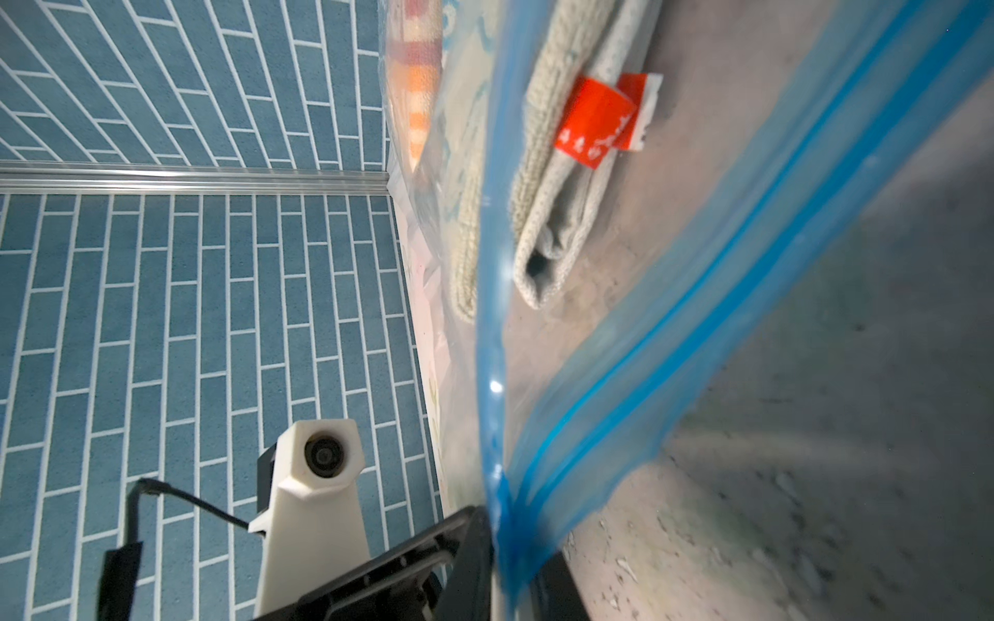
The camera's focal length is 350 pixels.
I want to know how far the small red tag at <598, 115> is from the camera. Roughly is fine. Approximately 8 centimeters.
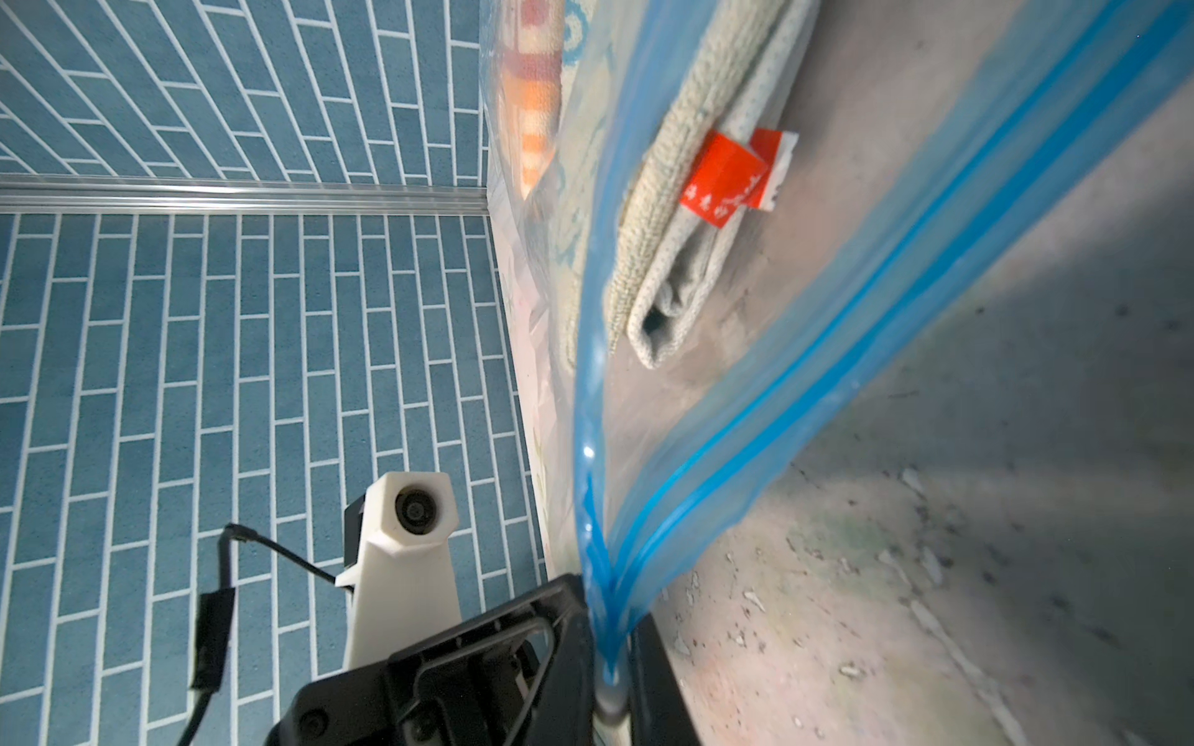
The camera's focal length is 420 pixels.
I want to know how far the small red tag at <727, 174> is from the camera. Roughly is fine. Approximately 9 centimeters.
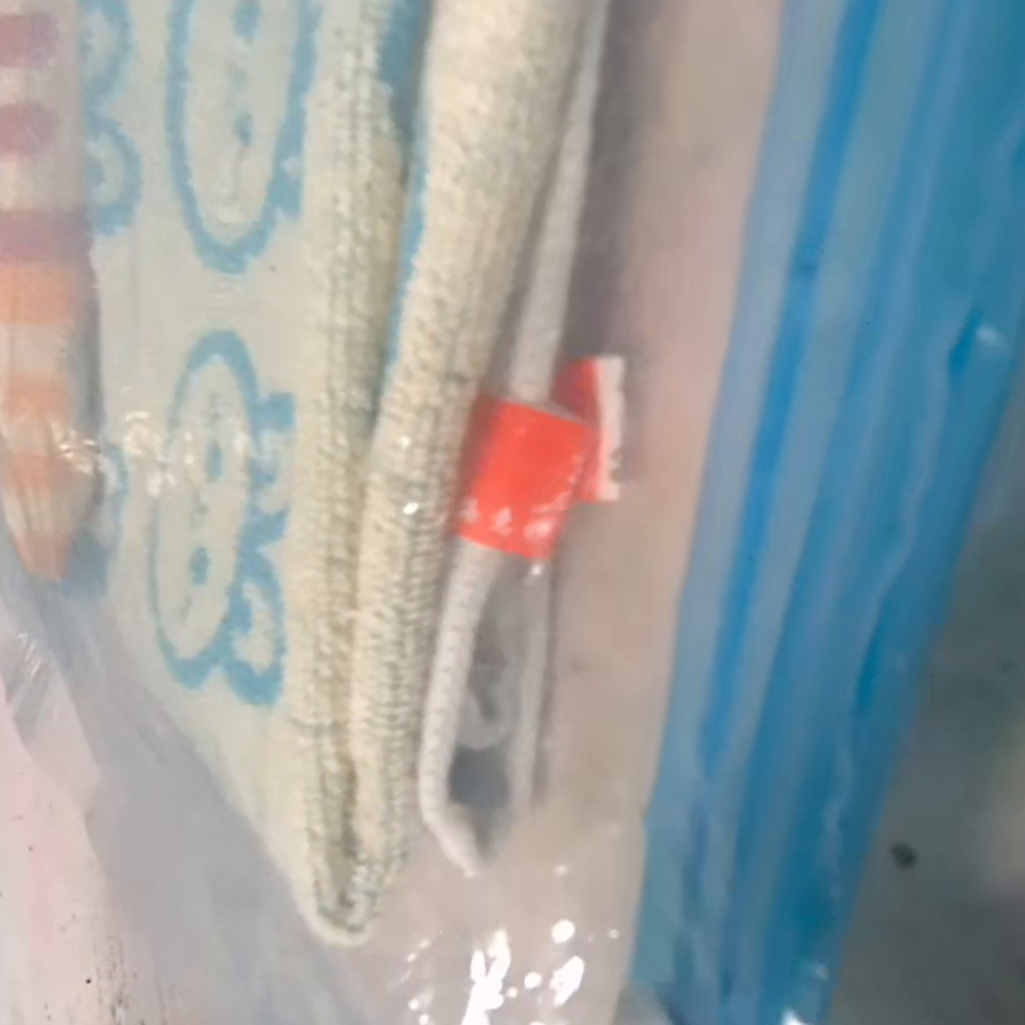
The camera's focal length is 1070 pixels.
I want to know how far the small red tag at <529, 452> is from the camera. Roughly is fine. Approximately 12 centimeters.
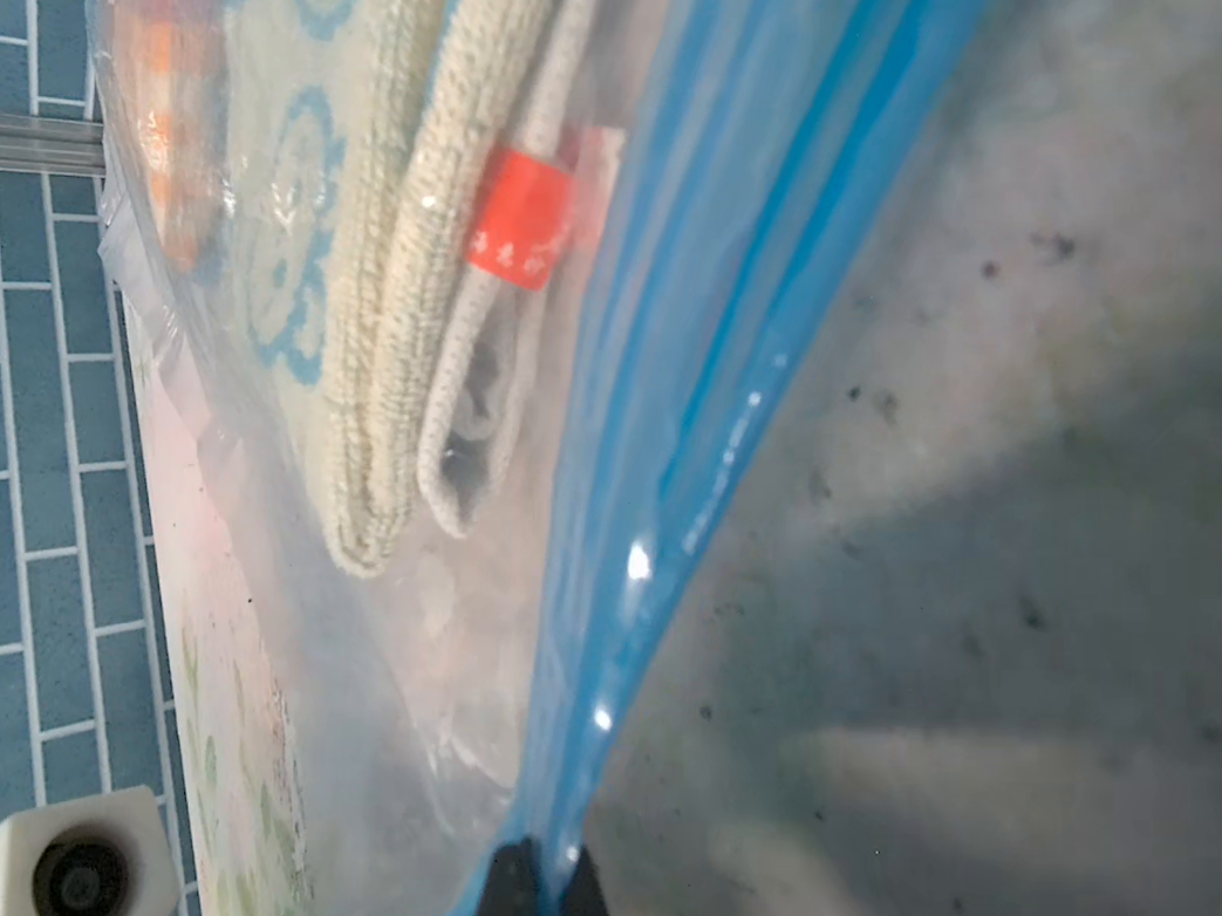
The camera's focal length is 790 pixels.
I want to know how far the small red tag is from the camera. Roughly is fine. Approximately 12 centimeters.
